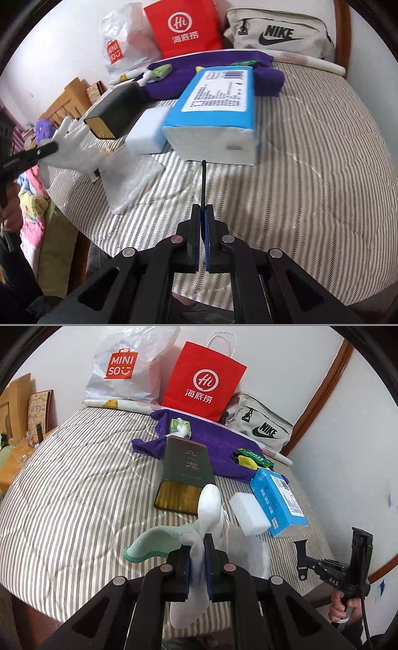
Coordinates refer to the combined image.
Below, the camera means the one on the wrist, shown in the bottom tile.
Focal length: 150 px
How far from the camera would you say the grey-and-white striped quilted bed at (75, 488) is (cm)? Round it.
Approx. 18 cm.

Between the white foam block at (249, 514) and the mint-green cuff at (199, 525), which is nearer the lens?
The mint-green cuff.

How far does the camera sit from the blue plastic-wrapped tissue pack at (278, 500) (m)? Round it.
Approx. 0.27 m.

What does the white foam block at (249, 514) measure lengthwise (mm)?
Approx. 87 mm.

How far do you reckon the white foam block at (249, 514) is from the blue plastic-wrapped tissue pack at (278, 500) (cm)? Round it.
Approx. 8 cm.

